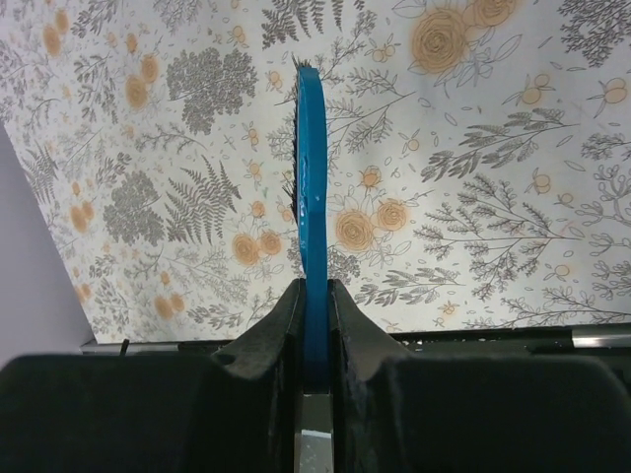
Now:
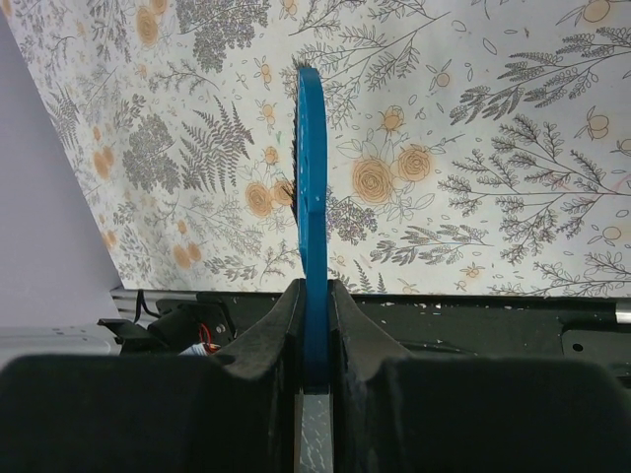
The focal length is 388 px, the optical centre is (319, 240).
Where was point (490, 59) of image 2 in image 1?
[452, 129]
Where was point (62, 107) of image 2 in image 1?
[39, 164]
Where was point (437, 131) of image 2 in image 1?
[410, 187]
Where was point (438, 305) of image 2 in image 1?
[419, 342]
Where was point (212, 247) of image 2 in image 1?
[196, 297]
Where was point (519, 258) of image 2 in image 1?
[488, 295]
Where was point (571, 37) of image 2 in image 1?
[514, 115]
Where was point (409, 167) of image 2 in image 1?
[387, 218]
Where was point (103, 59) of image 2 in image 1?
[88, 120]
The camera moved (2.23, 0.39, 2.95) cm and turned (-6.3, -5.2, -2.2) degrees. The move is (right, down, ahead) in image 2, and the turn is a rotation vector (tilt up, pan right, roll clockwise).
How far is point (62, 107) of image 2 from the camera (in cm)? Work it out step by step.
Same point in image 1: (39, 164)
Lens distortion: small
Without the rotation = (39, 164) rotated by (6.3, 5.2, 2.2) degrees = (86, 115)
Parallax in x = 86 - 62 = 24 px
Pixels from centre = 86 - 319 = -233 px
Depth = (focal length × move right - pixels from centre × move ahead) / parallax = (388 × 2.23 - (-233) × 2.95) / 24 = (865.24 - (-687.35)) / 24 = 1552.59 / 24 = 64.7 cm
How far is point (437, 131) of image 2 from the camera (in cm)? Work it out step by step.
Same point in image 1: (410, 187)
Lens distortion: small
Without the rotation = (410, 187) rotated by (6.3, 5.2, 2.2) degrees = (453, 145)
Parallax in x = 453 - 437 = 16 px
Pixels from centre = 453 - 319 = 134 px
Depth = (focal length × move right - pixels from centre × move ahead) / parallax = (388 × 2.23 - 134 × 2.95) / 16 = (865.24 - 395.3) / 16 = 469.94 / 16 = 29.4 cm
